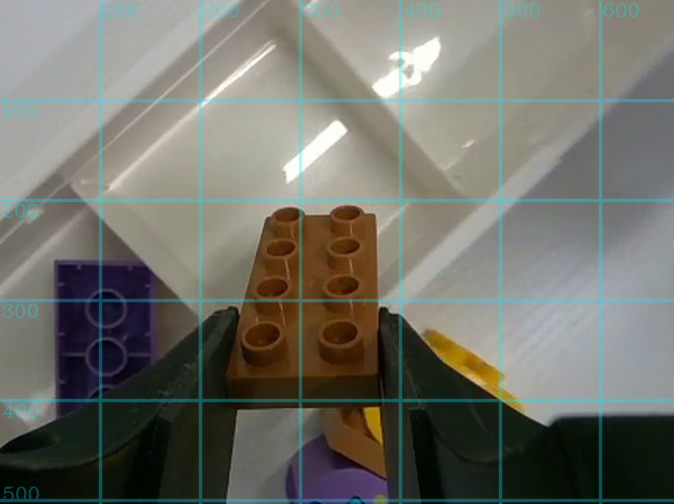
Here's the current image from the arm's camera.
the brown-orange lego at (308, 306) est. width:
0.031 meters
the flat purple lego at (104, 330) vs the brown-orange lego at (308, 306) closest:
The brown-orange lego
